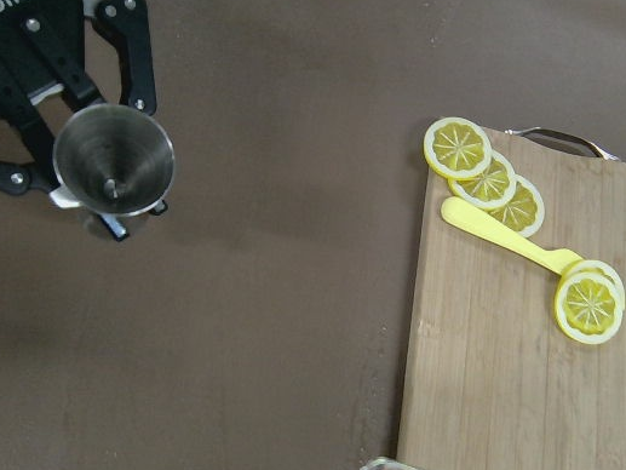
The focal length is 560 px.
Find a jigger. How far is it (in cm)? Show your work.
Location: (112, 160)
Edge pixels: (114, 104), (114, 215)
Span in the image = 215 - 104 = 111 px
Real span ~ 4.7 cm
Depth = focal length * real span / span in the image = 560 * 4.7 / 111 = 23.7 cm
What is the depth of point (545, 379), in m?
0.435
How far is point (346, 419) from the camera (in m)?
0.413
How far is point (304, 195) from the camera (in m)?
0.452
